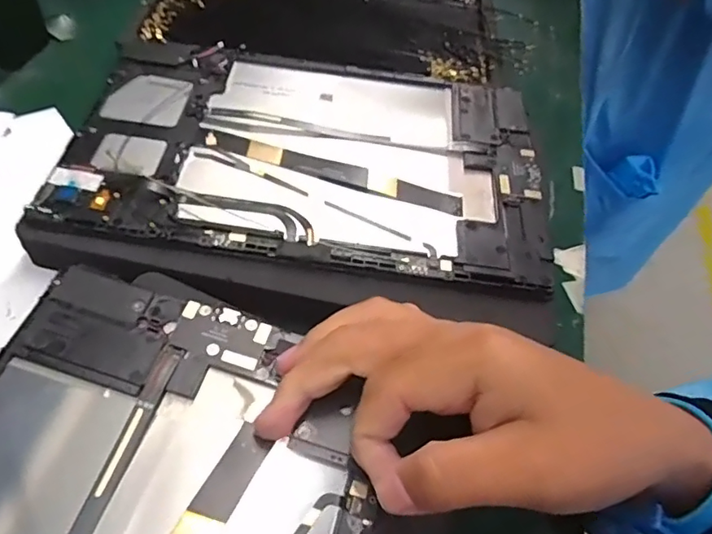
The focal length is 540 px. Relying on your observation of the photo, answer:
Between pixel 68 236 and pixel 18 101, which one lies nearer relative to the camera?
pixel 68 236

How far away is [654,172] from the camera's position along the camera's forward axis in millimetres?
616

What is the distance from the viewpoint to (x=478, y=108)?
1.028 ft

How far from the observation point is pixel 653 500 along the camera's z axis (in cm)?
18.9

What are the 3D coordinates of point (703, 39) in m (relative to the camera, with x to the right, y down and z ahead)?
(0.319, -0.210, 0.516)

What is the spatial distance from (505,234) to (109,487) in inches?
7.75

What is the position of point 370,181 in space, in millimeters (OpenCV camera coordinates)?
(7, -43, 273)

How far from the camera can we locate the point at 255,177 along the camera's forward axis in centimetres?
26.7

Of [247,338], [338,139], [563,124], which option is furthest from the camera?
[563,124]

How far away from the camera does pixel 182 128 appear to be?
0.280 meters

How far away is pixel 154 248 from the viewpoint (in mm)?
233

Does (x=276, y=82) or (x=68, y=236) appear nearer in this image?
(x=68, y=236)

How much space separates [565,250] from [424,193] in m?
0.083

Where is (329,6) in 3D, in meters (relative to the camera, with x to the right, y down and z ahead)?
(-0.019, -0.189, 0.392)

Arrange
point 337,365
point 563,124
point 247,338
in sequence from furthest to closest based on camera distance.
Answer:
point 563,124, point 247,338, point 337,365

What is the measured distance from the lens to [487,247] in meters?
0.255

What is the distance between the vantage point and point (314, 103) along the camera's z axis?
0.305 meters

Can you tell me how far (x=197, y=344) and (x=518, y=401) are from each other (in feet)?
0.390

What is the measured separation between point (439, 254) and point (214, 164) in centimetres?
12.0

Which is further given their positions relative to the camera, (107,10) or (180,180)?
(107,10)

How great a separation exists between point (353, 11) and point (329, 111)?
0.132 metres

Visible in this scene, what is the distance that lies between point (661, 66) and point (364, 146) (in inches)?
16.56

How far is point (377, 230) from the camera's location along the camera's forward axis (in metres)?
0.256
